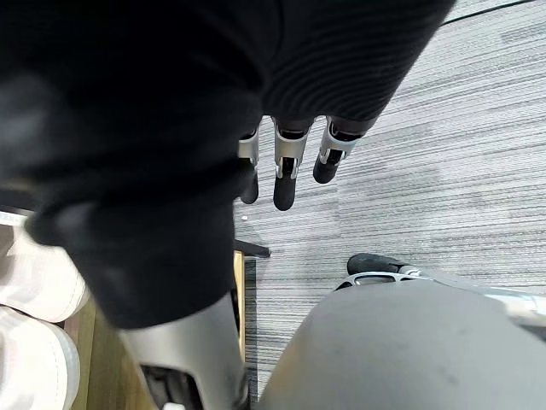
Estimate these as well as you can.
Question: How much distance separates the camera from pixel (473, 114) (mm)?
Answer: About 499 mm.

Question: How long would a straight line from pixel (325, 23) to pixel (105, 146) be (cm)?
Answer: About 4.8 cm.

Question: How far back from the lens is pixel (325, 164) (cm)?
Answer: About 16.6 cm.

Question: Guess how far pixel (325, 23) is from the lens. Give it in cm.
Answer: About 5.1 cm.

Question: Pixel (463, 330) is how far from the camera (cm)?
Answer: About 8.6 cm.

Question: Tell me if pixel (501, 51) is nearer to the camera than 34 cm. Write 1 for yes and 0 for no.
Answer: 0

